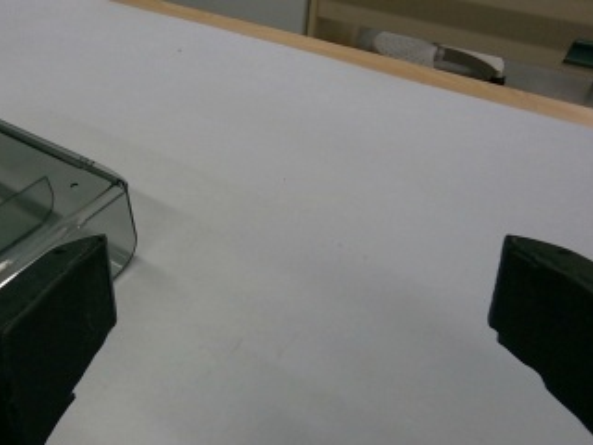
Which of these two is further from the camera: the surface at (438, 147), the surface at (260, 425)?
The surface at (438, 147)
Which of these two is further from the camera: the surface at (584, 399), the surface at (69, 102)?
The surface at (69, 102)
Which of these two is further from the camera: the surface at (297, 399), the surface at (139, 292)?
The surface at (139, 292)
